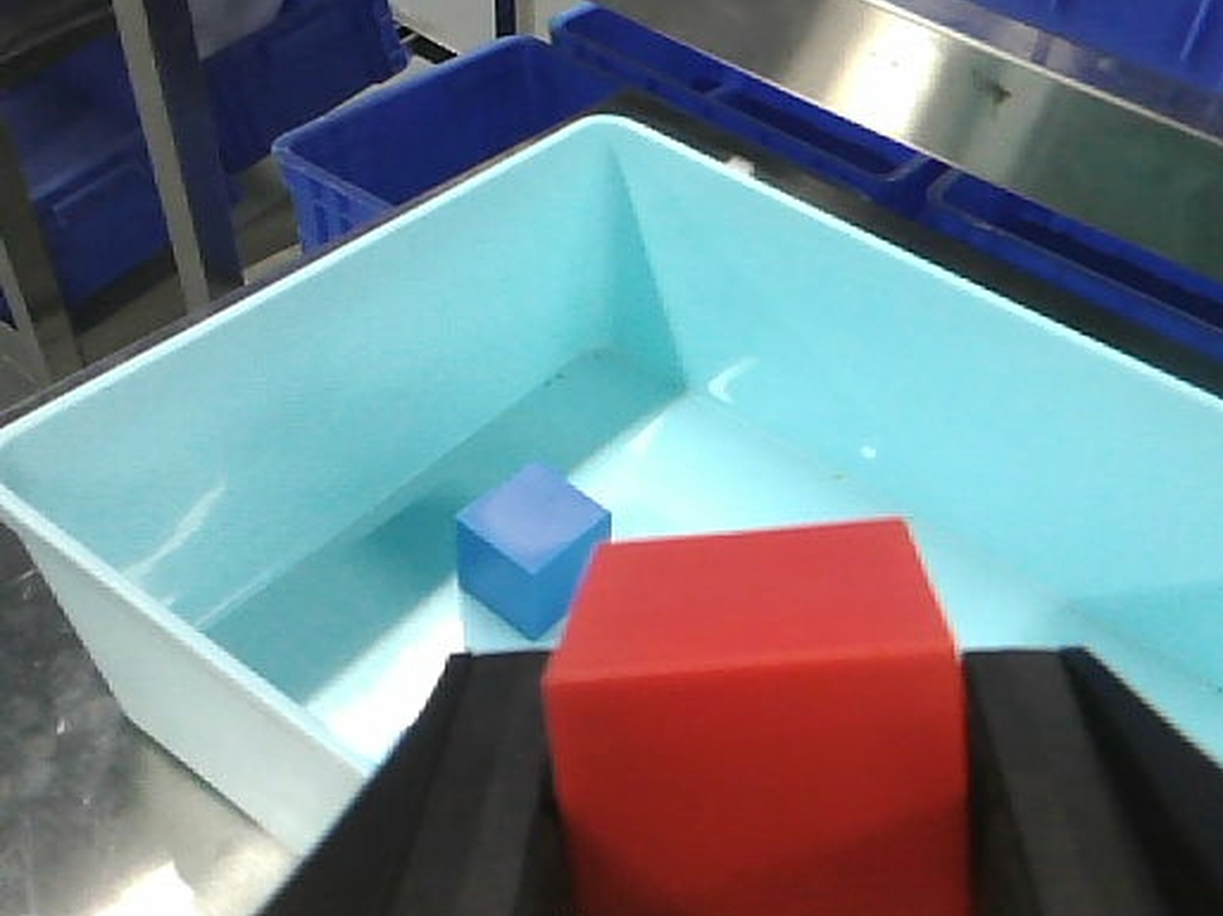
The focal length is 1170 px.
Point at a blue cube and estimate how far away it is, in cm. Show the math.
Pixel: (527, 546)
Edges: (482, 603), (572, 484)
Size in the image = √((572 − 482)² + (603 − 484)²) = 149 px
Actual size ≈ 4.7 cm
Distance from the camera = focal length × actual size / size in the image = 1170 × 4.7 / 149 = 36.9 cm
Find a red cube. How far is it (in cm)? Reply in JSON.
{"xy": [767, 769], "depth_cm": 9.6}
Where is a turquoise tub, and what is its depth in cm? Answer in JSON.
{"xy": [143, 531], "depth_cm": 32.2}
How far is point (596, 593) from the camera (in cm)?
11.2
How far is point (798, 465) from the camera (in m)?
0.444
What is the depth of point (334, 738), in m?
0.233
